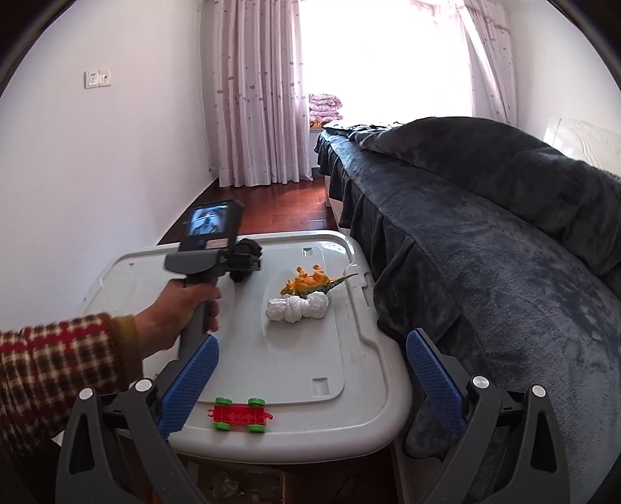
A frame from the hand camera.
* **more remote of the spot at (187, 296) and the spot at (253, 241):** The spot at (253, 241)
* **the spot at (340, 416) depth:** 0.23 m
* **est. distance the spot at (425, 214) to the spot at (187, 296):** 0.32 m
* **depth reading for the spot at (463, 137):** 0.31 m
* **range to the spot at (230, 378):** 0.27 m
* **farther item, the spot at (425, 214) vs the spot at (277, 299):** The spot at (277, 299)
